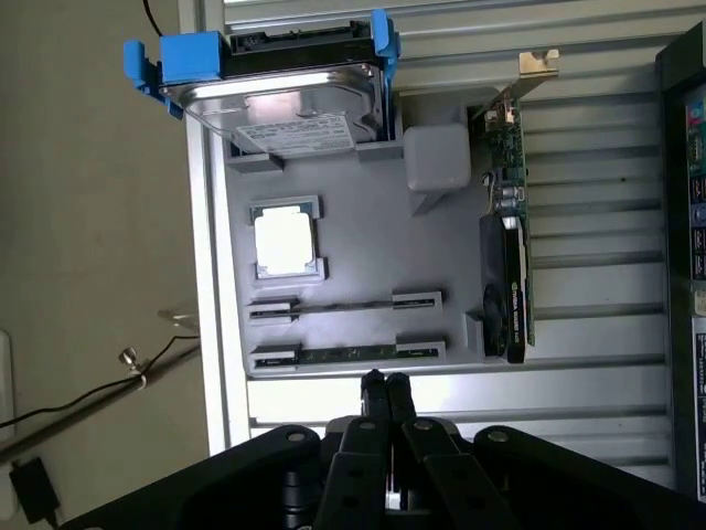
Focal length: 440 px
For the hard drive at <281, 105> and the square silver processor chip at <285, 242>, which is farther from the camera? The square silver processor chip lies farther out.
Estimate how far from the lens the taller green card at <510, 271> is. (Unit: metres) Estimated at 0.254m.
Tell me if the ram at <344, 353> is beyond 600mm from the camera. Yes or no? no
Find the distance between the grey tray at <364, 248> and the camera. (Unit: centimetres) I'd say 33.2cm.
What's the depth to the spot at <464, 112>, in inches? Depth: 11.3in.
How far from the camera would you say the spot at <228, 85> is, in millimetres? Estimated at 192mm.
